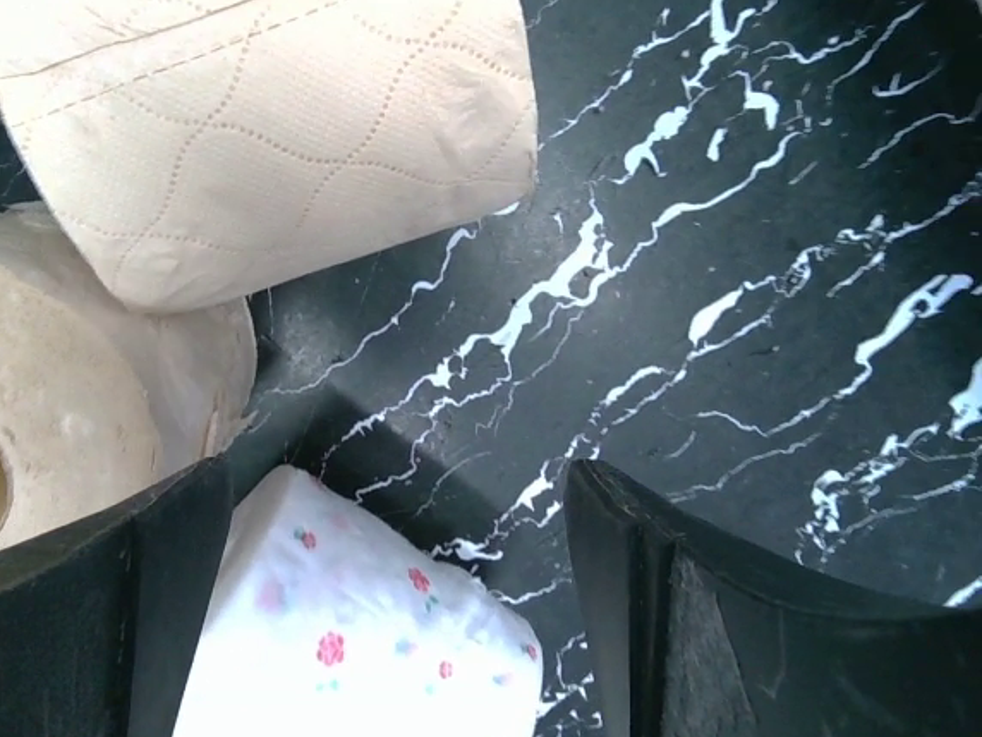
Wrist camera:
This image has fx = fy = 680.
Q: In a camera frame with z pointing forward, is the z-offset from the tan roll at column 229, row 138 to the white roll at column 361, row 670 positive or negative?
A: positive
Q: If a radar at the camera scanned the scene, which of the white roll at column 361, row 670 or the tan roll at column 229, row 138 would give the longer echo delay?
A: the white roll
Q: After turning the picture upside down, would the white roll at column 361, row 670 end up nearer the top edge than the tan roll at column 229, row 138?
A: yes
